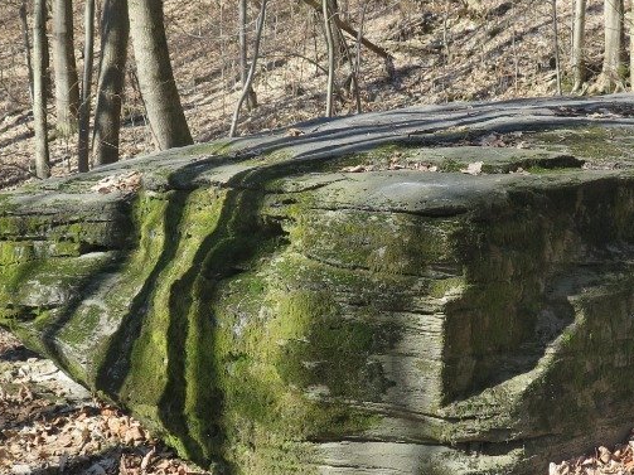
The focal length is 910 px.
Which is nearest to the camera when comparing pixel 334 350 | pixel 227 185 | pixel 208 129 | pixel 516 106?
pixel 334 350

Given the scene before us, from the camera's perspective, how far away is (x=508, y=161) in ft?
18.6

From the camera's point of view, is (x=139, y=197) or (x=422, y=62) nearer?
(x=139, y=197)

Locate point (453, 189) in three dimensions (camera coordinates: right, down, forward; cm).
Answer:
(75, -26, 499)

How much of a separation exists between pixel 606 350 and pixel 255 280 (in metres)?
2.16

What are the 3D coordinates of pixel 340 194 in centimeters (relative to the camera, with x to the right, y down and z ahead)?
(15, -25, 536)

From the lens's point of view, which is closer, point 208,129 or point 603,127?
point 603,127

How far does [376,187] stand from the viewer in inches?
209

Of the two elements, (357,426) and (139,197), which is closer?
(357,426)

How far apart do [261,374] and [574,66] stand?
11.3 meters

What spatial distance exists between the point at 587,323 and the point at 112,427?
3.63m

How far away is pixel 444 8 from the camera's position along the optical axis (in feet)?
74.3

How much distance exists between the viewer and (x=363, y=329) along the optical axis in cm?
507

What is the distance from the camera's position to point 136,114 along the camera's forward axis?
20202 millimetres

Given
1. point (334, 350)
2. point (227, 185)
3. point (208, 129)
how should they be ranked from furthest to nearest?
point (208, 129) > point (227, 185) > point (334, 350)

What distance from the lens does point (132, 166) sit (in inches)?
311

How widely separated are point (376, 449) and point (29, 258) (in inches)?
138

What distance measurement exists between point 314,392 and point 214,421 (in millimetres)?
891

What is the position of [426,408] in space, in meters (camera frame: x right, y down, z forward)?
(0.61, 0.95, 4.97)

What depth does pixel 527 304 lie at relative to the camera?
5068mm

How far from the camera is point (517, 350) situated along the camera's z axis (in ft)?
16.5

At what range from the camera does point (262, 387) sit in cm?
547

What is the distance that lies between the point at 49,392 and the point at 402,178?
148 inches
